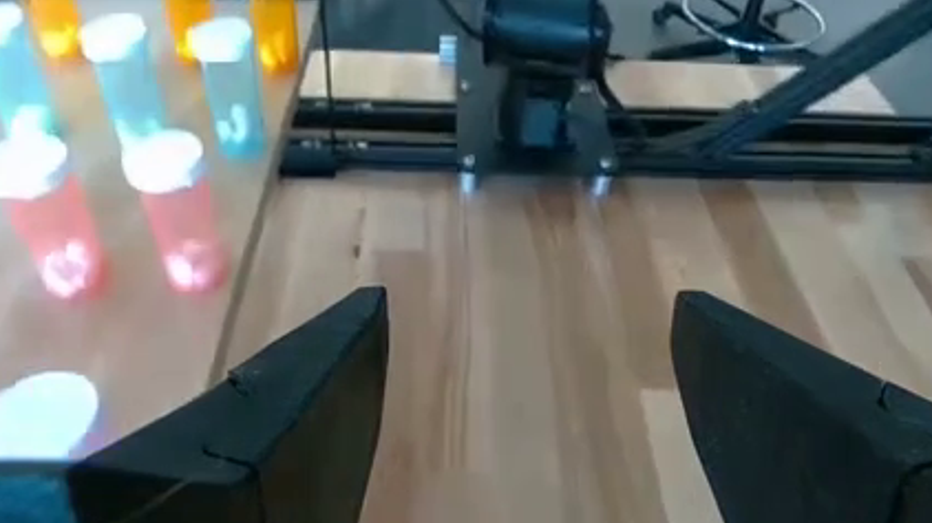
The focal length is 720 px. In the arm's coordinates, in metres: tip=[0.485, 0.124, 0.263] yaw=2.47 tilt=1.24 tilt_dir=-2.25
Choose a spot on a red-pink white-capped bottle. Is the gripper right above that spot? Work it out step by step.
Red-pink white-capped bottle: pixel (25, 175)
Where the gripper would land: below the image
Offset right in the image ≈ -0.164 m
Offset up in the image ≈ 0.119 m
Image right, in the arm's axes = (cos(yaw), sin(yaw)) = (cos(2.47), sin(2.47)) = (-0.783, 0.622)
Image up, in the arm's axes = (-sin(yaw), cos(yaw)) = (-0.622, -0.783)
Move = offset right × image right + offset up × image up = -0.164 × (-0.783, 0.622) + 0.119 × (-0.622, -0.783) = (0.054, -0.195) m
Target = tip + move = (0.485, 0.124) + (0.054, -0.195) = (0.539, -0.071) m
Length of the move = √(0.054² + (-0.195)²) = 0.202 m
Lined up (within 0.02 m)? 0.202 ≥ 0.02, so no
